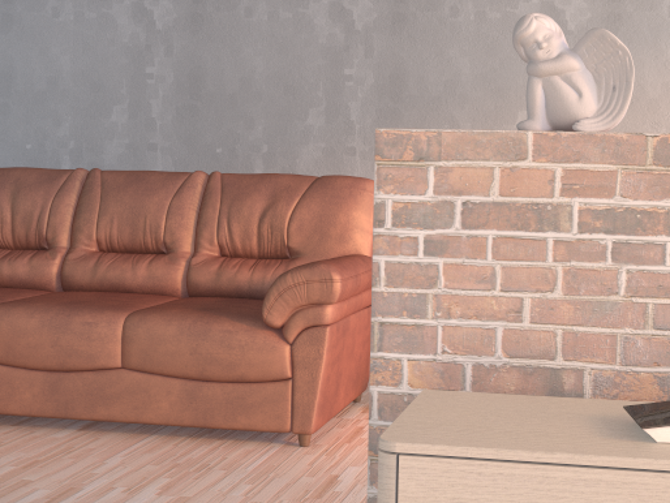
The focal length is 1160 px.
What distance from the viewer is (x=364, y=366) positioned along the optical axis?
478 centimetres

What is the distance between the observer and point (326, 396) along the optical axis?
4183mm

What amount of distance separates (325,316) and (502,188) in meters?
2.13

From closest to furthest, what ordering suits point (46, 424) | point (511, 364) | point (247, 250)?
point (511, 364) < point (46, 424) < point (247, 250)

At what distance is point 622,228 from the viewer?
1.93 meters

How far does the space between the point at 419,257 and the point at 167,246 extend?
3018 mm

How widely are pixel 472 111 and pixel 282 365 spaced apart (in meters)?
2.06

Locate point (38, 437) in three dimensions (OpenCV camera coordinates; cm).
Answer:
(-106, 66, 425)

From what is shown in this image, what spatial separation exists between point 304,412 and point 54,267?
1466 mm

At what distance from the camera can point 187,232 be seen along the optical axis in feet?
16.1

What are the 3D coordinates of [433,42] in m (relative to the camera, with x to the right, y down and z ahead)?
(0.48, -1.03, 5.64)

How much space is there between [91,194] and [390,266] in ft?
10.6

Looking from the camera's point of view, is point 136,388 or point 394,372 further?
point 136,388

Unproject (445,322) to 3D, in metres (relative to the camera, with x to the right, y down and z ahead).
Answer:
(0.19, 0.12, 2.02)

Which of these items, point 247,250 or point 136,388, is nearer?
point 136,388

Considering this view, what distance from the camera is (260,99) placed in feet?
19.3

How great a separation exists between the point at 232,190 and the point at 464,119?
4.39 ft

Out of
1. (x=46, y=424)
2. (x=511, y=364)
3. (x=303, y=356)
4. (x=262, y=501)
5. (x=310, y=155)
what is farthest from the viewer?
(x=310, y=155)

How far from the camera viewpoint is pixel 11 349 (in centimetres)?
433

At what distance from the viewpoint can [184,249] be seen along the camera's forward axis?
4.90 m

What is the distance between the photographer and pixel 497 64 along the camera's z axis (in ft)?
18.3

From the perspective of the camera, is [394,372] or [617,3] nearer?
[394,372]

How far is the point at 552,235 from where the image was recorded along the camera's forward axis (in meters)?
1.96
